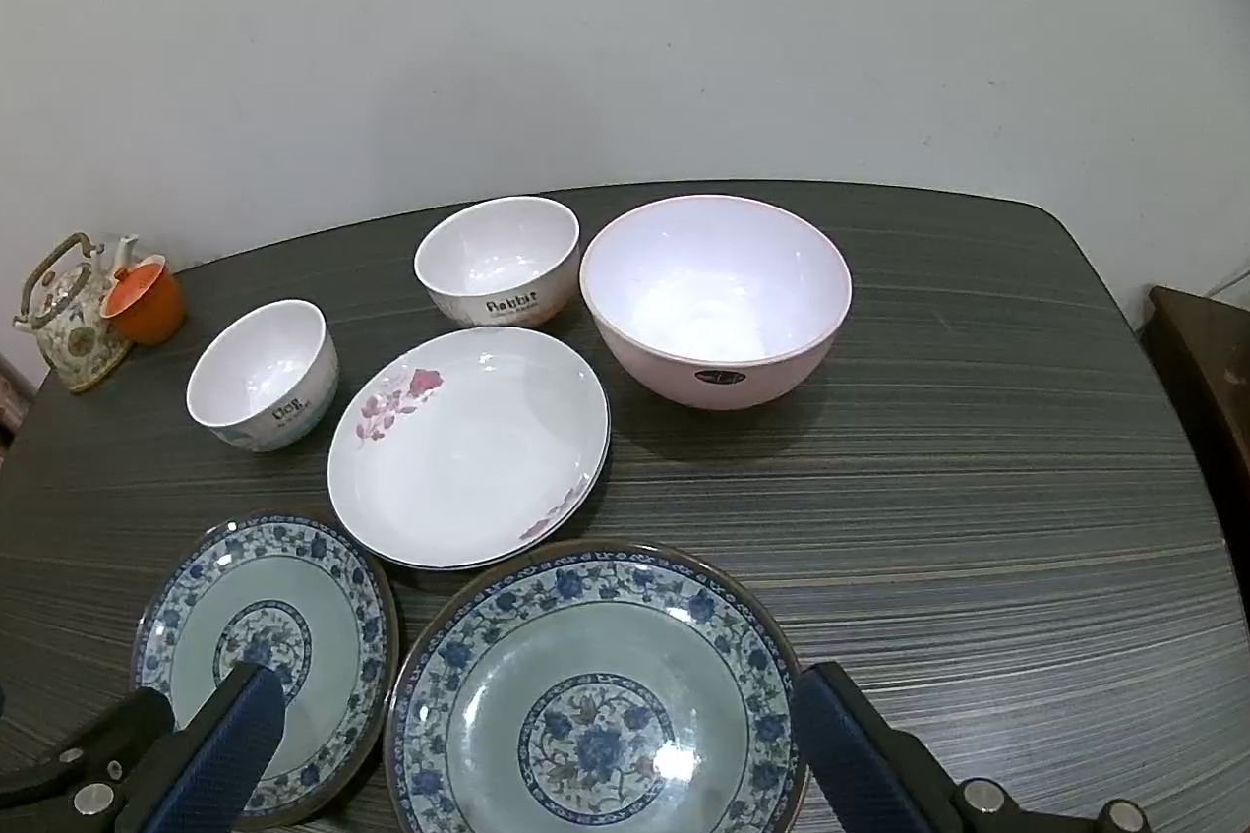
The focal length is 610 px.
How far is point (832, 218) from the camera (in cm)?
42.8
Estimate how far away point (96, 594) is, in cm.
37.1
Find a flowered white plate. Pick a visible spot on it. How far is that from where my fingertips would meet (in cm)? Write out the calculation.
Where the fingertips would meet: pixel (548, 656), depth ≈ 12.9 cm
Flowered white plate: pixel (477, 443), depth ≈ 36.0 cm
Ahead = object depth − fingertip depth = 36.0 − 12.9 = 23.1 cm
Right of the fingertips ≈ -4.1 cm
Down from the fingertips ≈ -6.4 cm
Total distance = √(ahead² + right² + down²) = √(23.1² + (-4.1)² + (-6.4)²) = 24.3 cm
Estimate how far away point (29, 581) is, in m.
0.395
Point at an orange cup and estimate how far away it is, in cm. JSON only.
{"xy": [144, 305], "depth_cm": 46.9}
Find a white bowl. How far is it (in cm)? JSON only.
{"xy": [717, 301], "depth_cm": 35.4}
